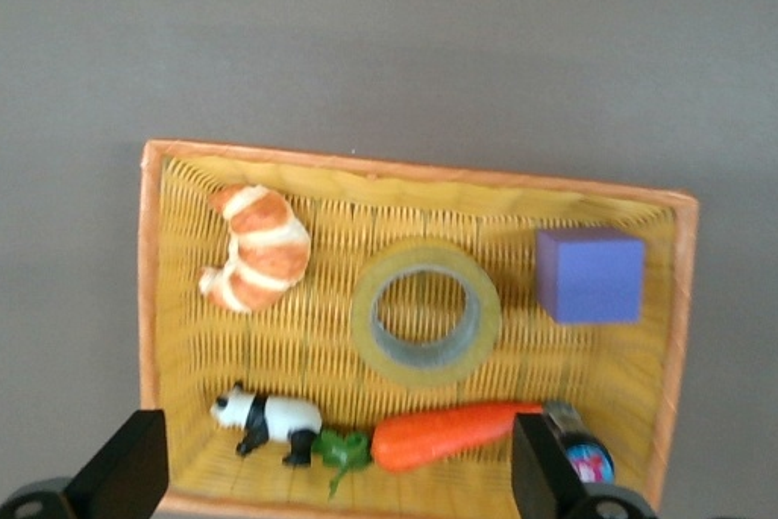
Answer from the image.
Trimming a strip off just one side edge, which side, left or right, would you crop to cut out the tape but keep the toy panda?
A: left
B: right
B
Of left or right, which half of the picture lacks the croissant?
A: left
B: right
B
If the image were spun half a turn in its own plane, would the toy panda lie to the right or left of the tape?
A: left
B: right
B
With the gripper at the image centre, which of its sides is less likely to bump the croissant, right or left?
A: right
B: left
A
